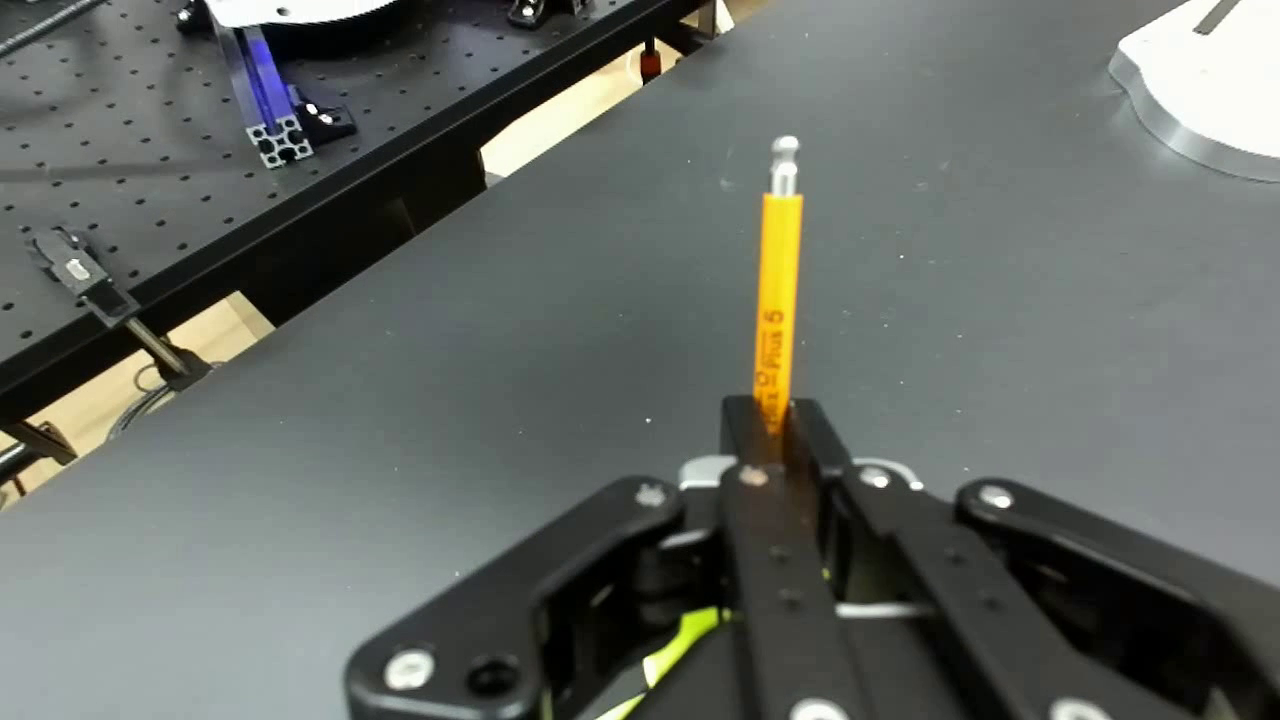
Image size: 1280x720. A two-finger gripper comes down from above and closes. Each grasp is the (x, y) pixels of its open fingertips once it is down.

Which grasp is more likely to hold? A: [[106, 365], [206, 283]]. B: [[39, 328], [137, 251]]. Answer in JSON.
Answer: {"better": "B", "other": "misses"}

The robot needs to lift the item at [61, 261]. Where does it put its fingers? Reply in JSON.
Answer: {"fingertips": [[58, 309], [126, 267]]}

